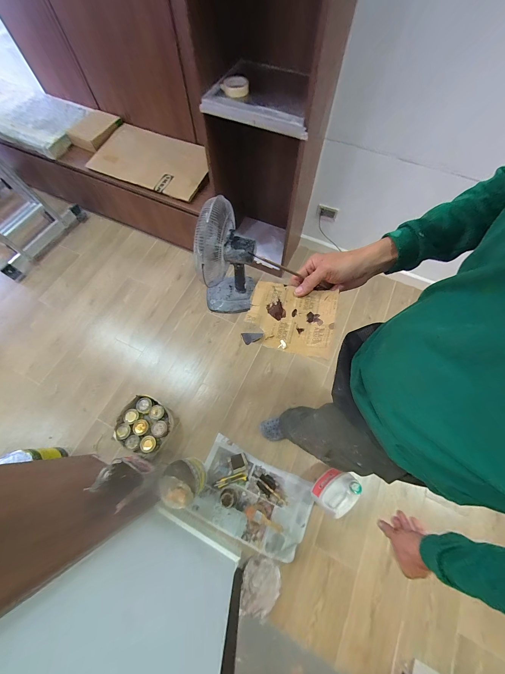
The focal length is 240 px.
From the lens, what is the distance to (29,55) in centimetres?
115.4

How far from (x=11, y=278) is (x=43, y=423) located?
917 mm

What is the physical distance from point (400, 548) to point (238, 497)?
82.8 cm

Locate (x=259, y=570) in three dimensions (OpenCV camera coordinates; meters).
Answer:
(0.028, 0.979, 1.011)

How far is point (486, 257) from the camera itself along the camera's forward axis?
242mm

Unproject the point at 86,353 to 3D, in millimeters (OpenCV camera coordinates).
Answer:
(-936, 95, 1360)

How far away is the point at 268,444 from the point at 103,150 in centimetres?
175.4

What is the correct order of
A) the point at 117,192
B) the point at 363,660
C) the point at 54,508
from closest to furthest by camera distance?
the point at 54,508 → the point at 363,660 → the point at 117,192

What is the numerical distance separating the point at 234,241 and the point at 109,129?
106.2 cm

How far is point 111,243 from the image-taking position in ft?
5.251

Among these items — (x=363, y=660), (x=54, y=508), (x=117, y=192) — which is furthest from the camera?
(x=117, y=192)

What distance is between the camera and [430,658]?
2.971 ft

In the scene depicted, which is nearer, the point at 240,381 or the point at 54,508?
the point at 54,508

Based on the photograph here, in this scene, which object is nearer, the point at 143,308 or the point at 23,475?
the point at 23,475

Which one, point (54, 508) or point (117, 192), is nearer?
point (54, 508)

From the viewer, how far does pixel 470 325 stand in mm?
240

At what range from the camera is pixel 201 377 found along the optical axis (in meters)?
1.340

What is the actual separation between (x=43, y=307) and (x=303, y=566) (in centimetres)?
192.6

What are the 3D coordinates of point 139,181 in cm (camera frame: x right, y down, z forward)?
(-59.7, -82.3, 127.2)

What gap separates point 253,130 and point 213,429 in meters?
1.272

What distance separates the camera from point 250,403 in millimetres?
1274

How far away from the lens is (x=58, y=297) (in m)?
1.477

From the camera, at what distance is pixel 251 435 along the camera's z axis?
121.3 cm
